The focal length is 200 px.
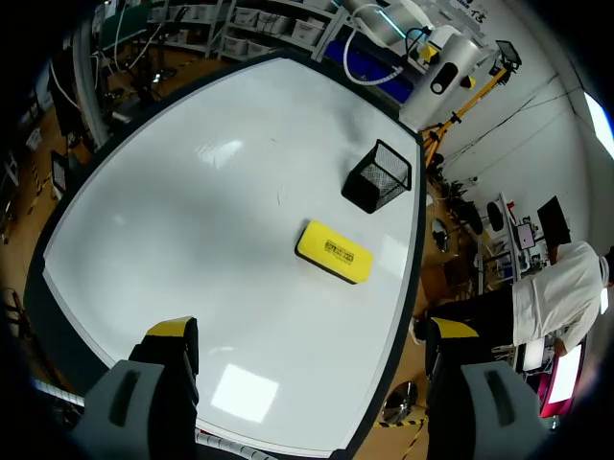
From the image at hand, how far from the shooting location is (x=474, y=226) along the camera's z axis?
1451 mm

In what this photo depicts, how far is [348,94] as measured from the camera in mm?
538

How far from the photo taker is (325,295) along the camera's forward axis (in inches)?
10.70

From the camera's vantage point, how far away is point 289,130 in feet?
1.185

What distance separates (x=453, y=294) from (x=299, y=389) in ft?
5.684

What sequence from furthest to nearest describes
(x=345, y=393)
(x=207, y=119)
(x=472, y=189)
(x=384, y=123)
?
(x=472, y=189)
(x=384, y=123)
(x=207, y=119)
(x=345, y=393)

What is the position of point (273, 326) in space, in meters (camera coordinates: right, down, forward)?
(-0.047, 0.114, 0.230)

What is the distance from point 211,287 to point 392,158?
338 millimetres

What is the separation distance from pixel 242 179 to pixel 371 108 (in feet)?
1.722

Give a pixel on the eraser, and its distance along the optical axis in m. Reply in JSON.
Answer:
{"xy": [335, 251], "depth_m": 0.274}

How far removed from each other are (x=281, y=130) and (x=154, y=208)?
0.266 m

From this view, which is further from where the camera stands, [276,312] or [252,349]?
[276,312]

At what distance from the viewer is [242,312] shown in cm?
22.2

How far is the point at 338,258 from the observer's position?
272 mm

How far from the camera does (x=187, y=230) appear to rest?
228mm

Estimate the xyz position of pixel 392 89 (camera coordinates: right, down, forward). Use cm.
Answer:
(69.8, -125.3, 131.6)

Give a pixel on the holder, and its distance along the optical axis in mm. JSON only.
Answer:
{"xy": [376, 176], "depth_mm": 295}

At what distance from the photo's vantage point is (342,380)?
23.2 cm

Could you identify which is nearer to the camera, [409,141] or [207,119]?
[207,119]
